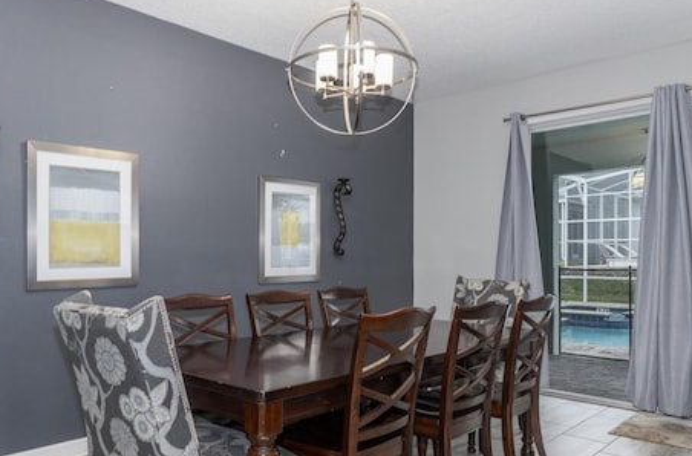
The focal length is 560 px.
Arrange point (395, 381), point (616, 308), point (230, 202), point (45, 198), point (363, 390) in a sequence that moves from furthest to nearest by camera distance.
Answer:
point (616, 308)
point (230, 202)
point (45, 198)
point (395, 381)
point (363, 390)

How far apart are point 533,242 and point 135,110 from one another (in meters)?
3.30

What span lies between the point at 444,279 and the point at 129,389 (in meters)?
4.21

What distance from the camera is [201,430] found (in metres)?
2.05

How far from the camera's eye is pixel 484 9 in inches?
141

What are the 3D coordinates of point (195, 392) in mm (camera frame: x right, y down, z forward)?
(-545, 594, 1989)

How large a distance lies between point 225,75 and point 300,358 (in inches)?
97.3

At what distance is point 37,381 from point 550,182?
4.22 m

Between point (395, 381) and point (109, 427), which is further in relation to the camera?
point (395, 381)

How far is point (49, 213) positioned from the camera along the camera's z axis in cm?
306

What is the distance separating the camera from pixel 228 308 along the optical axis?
117 inches

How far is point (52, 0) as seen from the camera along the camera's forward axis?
3169 mm

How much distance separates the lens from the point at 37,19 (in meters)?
3.11

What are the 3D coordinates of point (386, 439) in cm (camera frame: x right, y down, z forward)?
(16, 83, 217)

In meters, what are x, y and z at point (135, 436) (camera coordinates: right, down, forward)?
(-0.62, 0.61, 1.61)

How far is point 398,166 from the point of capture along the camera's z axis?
554 centimetres

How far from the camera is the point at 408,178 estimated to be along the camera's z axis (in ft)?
18.5

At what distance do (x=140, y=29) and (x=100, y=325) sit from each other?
2.57 m

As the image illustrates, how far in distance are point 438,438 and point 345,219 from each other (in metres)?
2.75

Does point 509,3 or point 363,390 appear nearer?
point 363,390

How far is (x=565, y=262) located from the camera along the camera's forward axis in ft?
16.1

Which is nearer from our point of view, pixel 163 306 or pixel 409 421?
pixel 163 306

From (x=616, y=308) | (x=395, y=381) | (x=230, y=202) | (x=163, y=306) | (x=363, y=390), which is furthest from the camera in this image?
(x=616, y=308)
